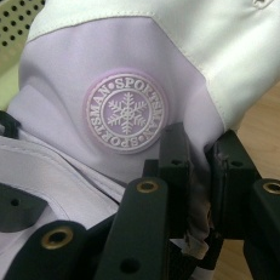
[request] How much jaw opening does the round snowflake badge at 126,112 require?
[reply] Probably around 27 millimetres.
